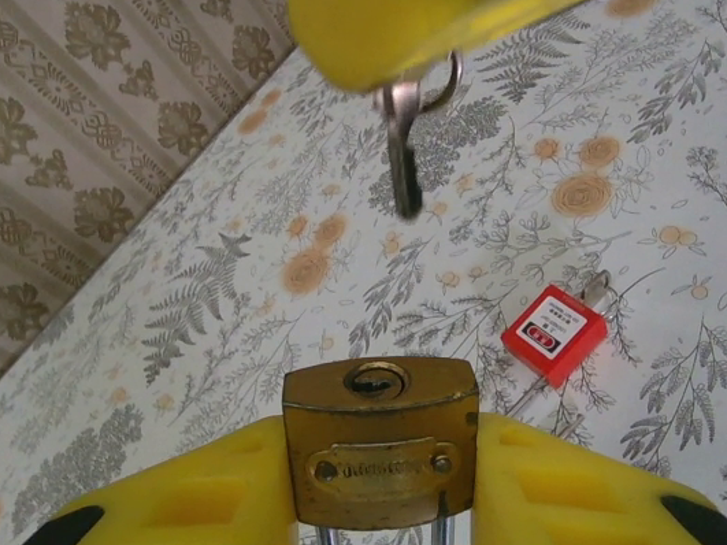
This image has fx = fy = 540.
From the viewpoint of someone facing the lens, which side is the square red tag at 553,333 on when compared to the brass padlock, right or left?
Answer:
Left
In the camera's view, which way would the square red tag at 553,333 need to slide to line up with the brass padlock: left or right?
Answer:
Left
To make 'the square red tag at 553,333 is ___ the camera than the brass padlock' true, which would you put in the blank, closer to or farther from?
Answer:
Farther from
Would the square red tag at 553,333 have a smaller row number than the key at 404,158 in an image array where row 0 is the top?
Answer:
No
